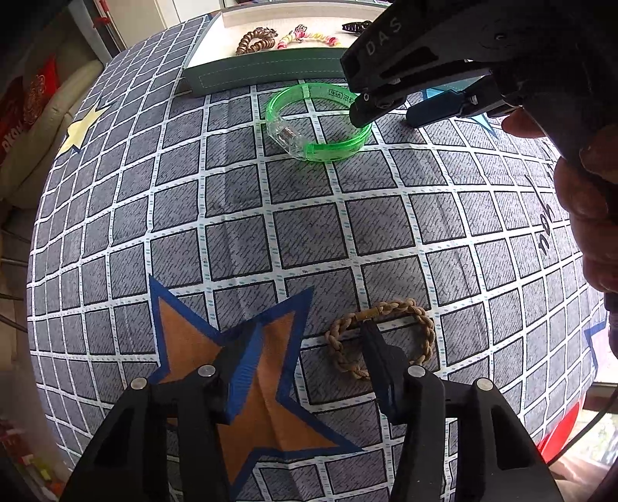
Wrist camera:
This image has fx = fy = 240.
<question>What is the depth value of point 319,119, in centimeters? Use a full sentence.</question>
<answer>The distance from the camera to point 319,119 is 15.6cm.</answer>
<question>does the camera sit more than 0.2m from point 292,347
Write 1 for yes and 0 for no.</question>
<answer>0</answer>
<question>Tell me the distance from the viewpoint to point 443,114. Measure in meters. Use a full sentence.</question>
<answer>Point 443,114 appears at a camera distance of 0.122m.</answer>
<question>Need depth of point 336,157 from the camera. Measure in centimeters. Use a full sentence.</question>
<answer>Point 336,157 lies at roughly 14.5cm from the camera.</answer>
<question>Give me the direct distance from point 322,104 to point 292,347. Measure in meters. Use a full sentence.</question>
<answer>Point 292,347 lies at a distance from point 322,104 of about 0.178m.</answer>
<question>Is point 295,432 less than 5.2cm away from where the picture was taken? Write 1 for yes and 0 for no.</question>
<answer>0</answer>
